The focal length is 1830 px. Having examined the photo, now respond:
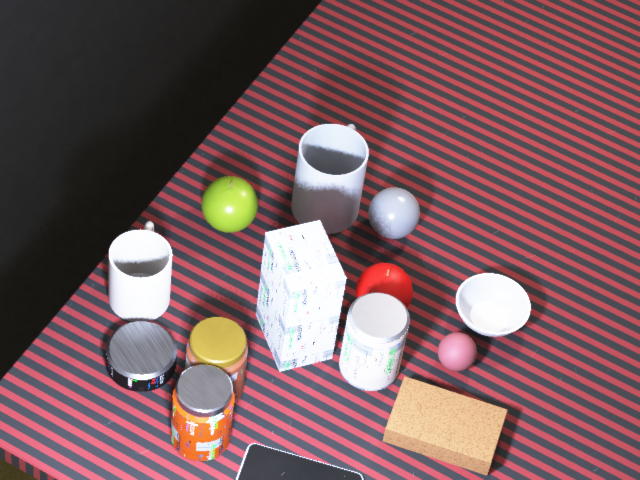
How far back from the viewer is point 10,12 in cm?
228.7

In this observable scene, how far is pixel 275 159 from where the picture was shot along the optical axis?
2.45 metres

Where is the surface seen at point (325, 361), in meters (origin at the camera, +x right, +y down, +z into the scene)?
(0.007, 0.149, 2.256)

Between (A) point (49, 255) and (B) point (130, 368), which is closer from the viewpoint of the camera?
(B) point (130, 368)

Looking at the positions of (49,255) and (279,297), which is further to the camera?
(49,255)

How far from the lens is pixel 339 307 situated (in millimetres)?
2173

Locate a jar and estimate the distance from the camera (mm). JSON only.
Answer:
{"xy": [202, 412], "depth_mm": 2067}

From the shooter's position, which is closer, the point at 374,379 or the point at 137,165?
the point at 374,379

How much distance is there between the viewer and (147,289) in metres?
2.21

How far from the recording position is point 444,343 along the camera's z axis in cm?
224.1

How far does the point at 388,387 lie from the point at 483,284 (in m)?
0.20

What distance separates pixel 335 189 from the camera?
2.31 meters

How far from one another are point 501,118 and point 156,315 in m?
0.59

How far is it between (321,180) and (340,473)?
14.96 inches

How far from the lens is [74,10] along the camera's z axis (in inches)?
96.55

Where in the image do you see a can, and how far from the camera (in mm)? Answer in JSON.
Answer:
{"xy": [374, 341], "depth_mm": 2150}

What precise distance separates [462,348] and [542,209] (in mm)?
298

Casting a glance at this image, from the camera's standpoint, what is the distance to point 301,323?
217.1 cm

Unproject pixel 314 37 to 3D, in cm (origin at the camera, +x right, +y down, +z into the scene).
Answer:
(-0.8, -28.7, 259.9)
